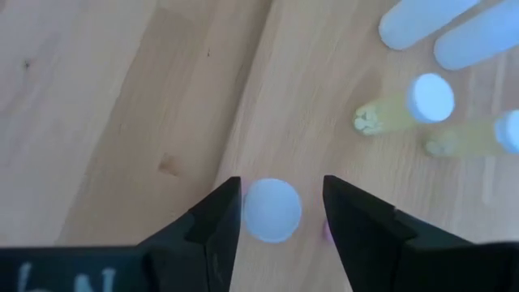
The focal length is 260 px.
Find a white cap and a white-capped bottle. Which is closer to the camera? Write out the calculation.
White cap: pixel (272, 202), depth ≈ 10.9 cm
White-capped bottle: pixel (485, 36), depth ≈ 18.7 cm
Comparison: 10.9 < 18.7
Closer: white cap
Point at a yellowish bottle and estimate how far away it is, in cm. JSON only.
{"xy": [424, 106], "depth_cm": 13.8}
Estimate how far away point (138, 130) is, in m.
0.20
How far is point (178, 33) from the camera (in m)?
0.22
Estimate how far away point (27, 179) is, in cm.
18.0
